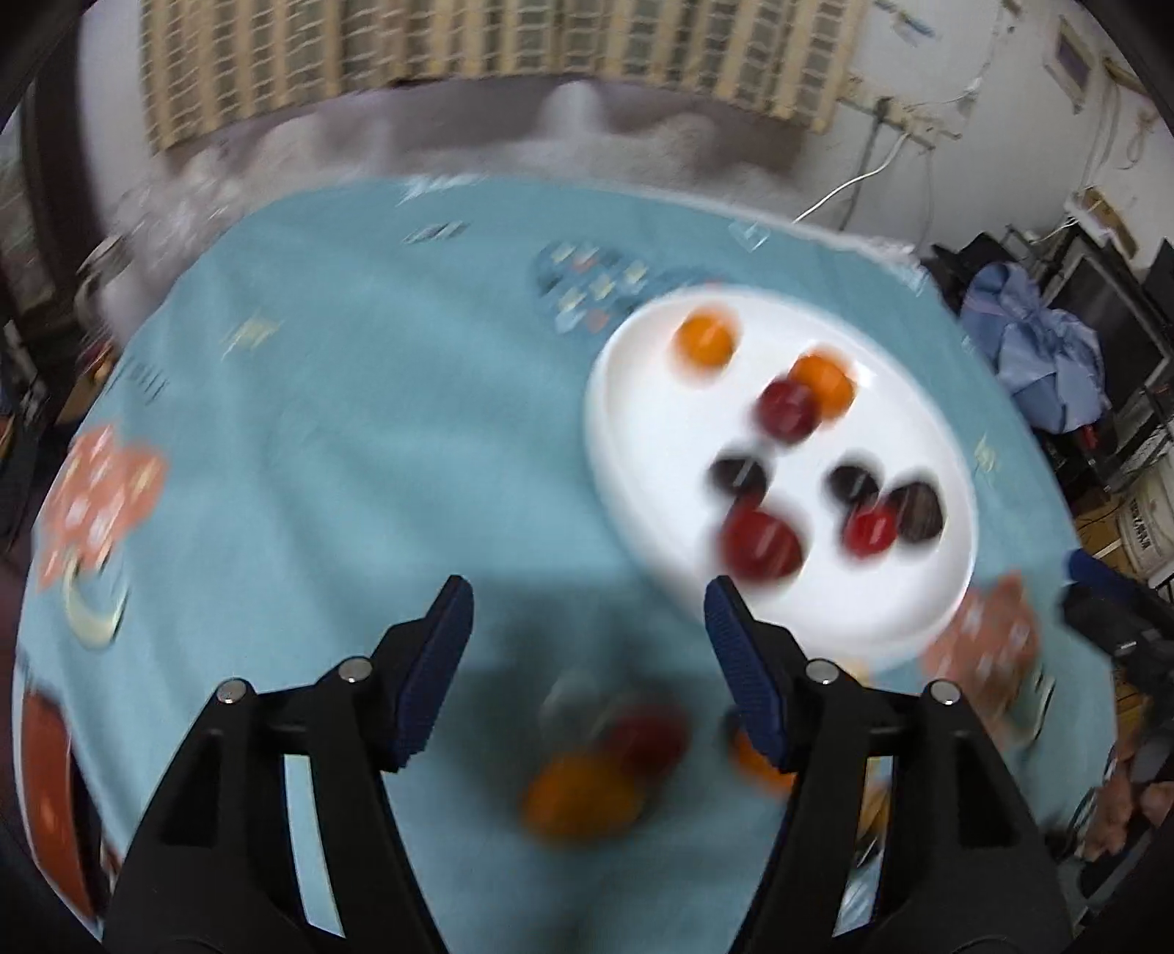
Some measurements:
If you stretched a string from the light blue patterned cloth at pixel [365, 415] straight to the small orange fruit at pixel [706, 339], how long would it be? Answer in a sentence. A straight line from the light blue patterned cloth at pixel [365, 415] to the small orange fruit at pixel [706, 339] would be 20.5 cm long.
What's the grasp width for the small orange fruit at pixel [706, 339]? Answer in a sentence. The breadth of the small orange fruit at pixel [706, 339] is about 3.6 cm.
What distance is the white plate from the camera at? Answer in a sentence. The z-distance from the camera to the white plate is 24.8 cm.
